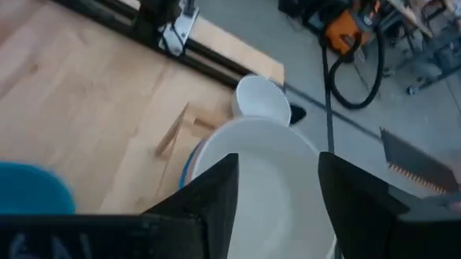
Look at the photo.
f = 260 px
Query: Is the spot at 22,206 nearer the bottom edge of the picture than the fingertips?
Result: Yes
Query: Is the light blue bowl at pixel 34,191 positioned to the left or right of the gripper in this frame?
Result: Left
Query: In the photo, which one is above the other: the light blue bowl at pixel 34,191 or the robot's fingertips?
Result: The robot's fingertips
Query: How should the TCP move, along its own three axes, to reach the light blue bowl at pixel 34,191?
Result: 29.8 centimeters left, 14.9 centimeters down, 17.8 centimeters forward
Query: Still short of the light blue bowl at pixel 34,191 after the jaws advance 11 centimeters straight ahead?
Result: Yes
